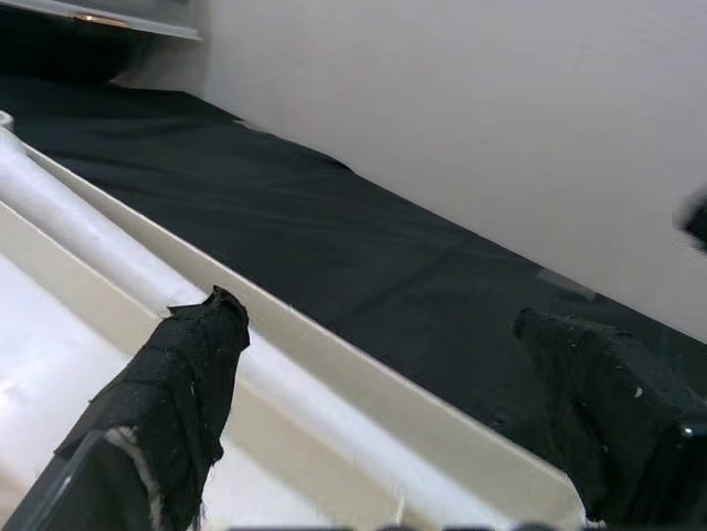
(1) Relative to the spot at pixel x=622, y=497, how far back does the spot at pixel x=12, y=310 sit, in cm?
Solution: by 13.2 cm
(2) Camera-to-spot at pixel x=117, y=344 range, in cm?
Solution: 20.1 cm from the camera.
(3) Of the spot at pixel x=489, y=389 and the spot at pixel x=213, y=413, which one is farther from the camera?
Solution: That's the spot at pixel x=489, y=389.
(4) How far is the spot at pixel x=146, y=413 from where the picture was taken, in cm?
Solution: I'd say 6.1 cm.
